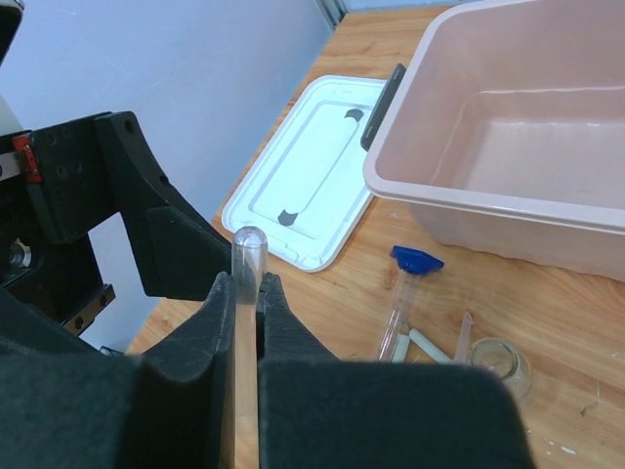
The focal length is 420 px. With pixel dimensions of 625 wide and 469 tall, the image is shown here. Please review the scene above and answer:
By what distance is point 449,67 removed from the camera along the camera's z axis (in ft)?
1.448

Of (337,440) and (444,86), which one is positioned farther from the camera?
(444,86)

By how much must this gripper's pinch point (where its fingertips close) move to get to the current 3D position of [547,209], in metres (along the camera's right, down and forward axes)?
(0.170, -0.035, 0.135)

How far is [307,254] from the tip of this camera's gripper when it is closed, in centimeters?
39.2

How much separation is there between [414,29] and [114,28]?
43.5 cm

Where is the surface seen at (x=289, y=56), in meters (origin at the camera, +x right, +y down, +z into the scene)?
(-0.043, -0.321, 0.752)

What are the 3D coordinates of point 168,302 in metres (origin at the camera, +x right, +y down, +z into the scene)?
(-0.223, 0.105, 0.630)

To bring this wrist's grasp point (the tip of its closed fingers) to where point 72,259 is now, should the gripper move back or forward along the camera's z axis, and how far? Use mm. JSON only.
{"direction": "forward", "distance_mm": 42}

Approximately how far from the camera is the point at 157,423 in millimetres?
41

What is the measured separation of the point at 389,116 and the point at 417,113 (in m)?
0.040

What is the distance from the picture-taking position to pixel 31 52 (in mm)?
458

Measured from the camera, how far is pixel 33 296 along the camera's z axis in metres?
0.161

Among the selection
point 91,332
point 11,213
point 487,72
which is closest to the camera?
point 11,213

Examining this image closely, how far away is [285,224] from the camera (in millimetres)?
584

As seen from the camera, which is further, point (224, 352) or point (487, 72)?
point (487, 72)

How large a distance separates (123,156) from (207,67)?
499 millimetres

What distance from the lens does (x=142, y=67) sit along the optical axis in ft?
1.838

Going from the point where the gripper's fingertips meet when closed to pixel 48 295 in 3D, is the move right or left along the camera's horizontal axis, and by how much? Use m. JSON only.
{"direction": "left", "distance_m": 0.094}

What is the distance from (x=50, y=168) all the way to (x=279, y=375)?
0.175 metres

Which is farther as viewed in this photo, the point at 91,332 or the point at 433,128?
the point at 91,332

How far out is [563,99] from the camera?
1.468 ft

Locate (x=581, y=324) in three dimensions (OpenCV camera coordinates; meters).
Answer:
(0.225, 0.076, 0.375)

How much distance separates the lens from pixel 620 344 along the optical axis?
0.358m

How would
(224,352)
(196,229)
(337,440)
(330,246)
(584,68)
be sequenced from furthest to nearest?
(330,246) → (584,68) → (196,229) → (224,352) → (337,440)

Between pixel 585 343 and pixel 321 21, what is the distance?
0.674 m

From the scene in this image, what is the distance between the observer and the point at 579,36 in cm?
39.0

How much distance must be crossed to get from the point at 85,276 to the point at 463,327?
337 millimetres
